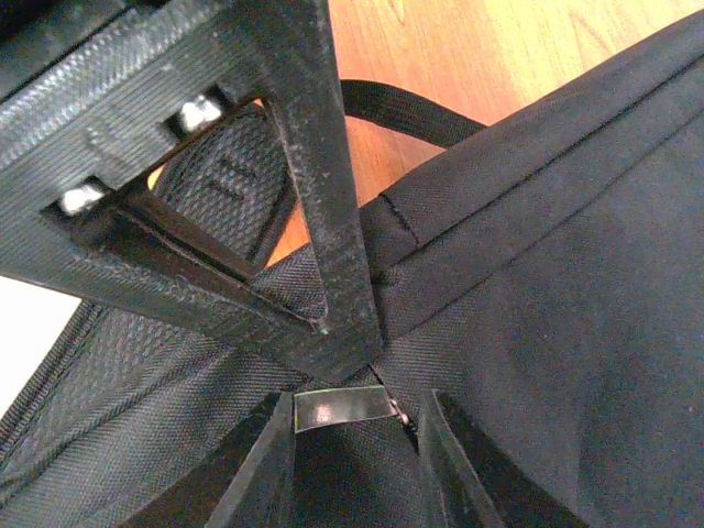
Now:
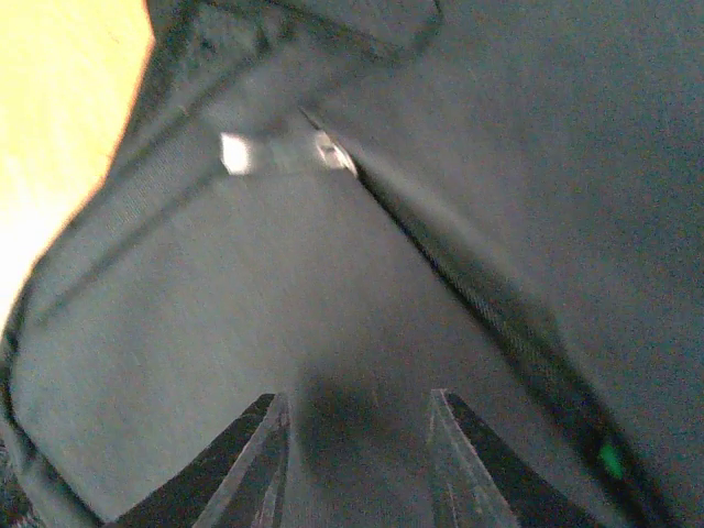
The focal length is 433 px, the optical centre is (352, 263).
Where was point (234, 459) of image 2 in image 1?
on the gripper
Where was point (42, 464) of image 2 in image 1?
out of view
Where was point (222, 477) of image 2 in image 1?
on the gripper
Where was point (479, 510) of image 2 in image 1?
on the gripper
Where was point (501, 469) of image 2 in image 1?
on the gripper
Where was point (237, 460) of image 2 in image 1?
on the gripper
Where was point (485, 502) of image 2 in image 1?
on the gripper
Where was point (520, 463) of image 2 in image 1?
on the gripper
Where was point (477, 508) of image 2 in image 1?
on the gripper
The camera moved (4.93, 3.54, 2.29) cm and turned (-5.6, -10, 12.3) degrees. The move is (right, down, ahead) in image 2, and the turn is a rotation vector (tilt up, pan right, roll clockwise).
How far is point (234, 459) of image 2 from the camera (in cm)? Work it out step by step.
In image 1: it moves with the camera, so can't triangulate
Depth by eye ~ 6.5 cm
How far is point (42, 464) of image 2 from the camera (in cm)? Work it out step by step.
In image 1: out of view, so can't triangulate
Depth by eye ~ 19.2 cm
